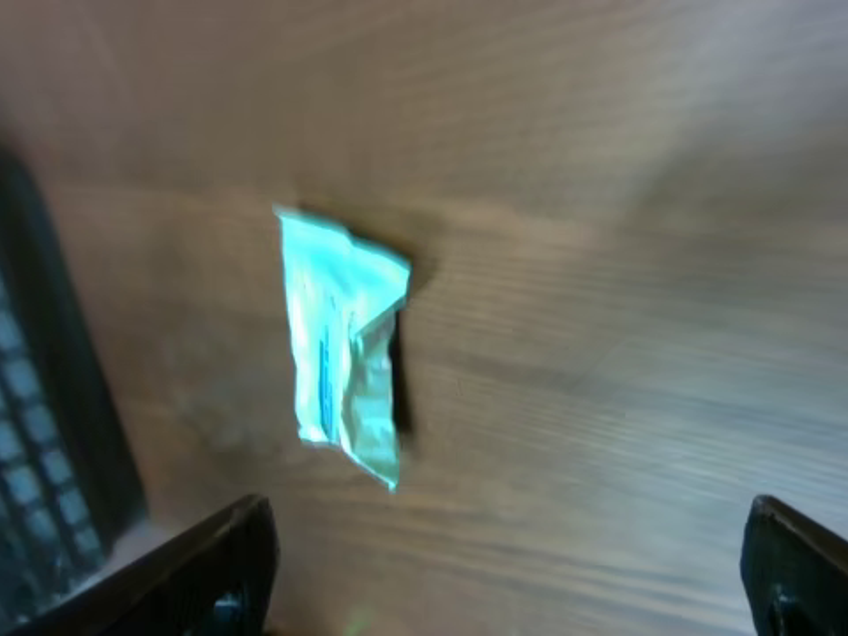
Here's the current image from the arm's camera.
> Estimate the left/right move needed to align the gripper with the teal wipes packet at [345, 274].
left: 7.3 cm
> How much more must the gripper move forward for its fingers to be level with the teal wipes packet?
16.6 cm
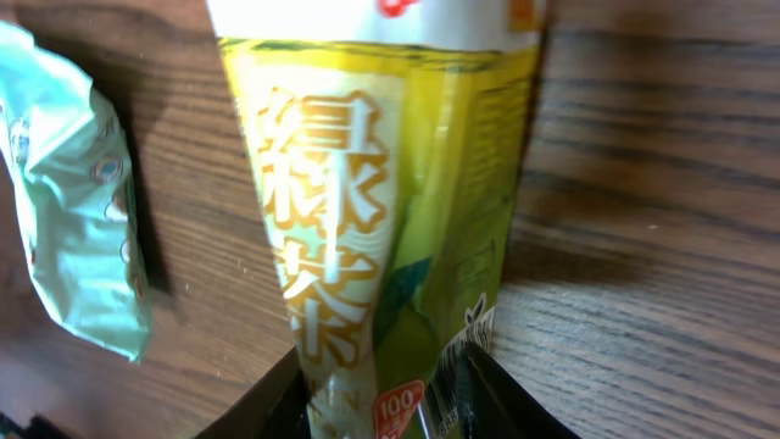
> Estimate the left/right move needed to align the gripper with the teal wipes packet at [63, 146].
left: 10.4 cm
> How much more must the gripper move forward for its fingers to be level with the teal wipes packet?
5.2 cm
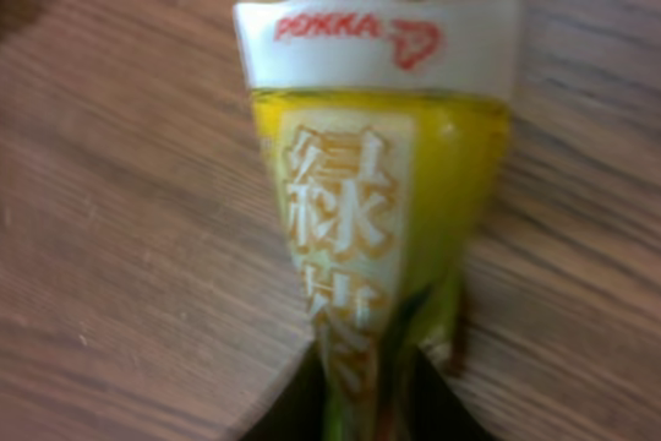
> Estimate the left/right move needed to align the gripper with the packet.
right: 0.3 cm
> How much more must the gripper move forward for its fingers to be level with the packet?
2.4 cm
